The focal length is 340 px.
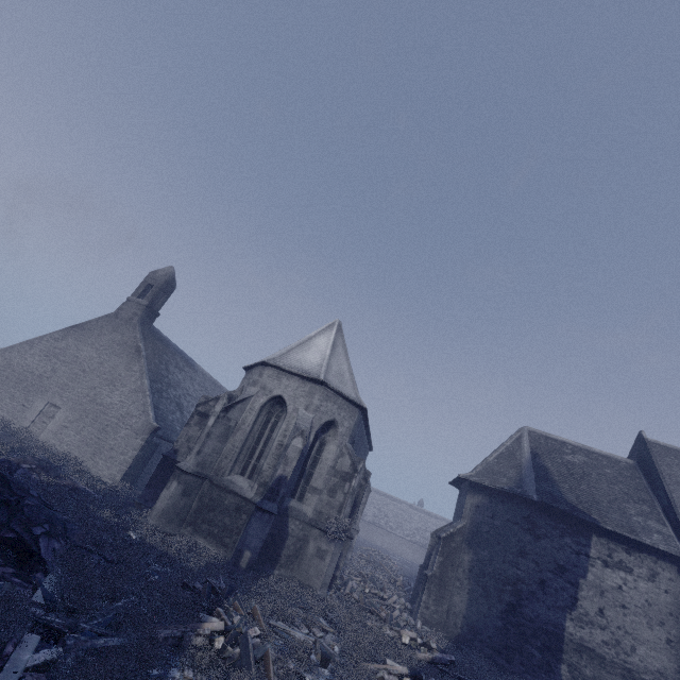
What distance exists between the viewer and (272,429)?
14.6 m

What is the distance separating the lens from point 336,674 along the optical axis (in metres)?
7.25

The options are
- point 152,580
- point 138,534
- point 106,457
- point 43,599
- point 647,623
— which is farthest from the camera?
point 106,457

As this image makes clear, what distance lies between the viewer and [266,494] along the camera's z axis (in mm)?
12305

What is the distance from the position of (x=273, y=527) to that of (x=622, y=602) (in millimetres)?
14845

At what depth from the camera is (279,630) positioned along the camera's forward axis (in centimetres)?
866

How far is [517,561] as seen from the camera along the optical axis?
1533cm

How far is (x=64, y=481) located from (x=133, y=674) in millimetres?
9947

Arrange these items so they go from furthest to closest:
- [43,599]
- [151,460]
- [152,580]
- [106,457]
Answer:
[151,460]
[106,457]
[152,580]
[43,599]

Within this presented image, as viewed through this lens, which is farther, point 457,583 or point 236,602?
point 457,583

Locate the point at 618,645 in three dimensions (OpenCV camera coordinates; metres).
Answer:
(11.16, 12.23, 13.61)

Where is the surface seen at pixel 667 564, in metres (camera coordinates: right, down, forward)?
(14.06, 9.64, 14.59)

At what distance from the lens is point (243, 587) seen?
1018 cm

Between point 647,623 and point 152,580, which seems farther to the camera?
point 647,623

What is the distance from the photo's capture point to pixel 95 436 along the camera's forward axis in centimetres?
1819

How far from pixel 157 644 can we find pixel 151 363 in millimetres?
18762

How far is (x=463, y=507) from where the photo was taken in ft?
60.5

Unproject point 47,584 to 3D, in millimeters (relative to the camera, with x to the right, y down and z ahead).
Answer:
(-5273, 4412, 6125)

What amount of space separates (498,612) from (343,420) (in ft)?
34.9

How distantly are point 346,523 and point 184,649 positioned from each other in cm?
810

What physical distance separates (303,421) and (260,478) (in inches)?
107

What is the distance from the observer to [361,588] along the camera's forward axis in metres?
15.3
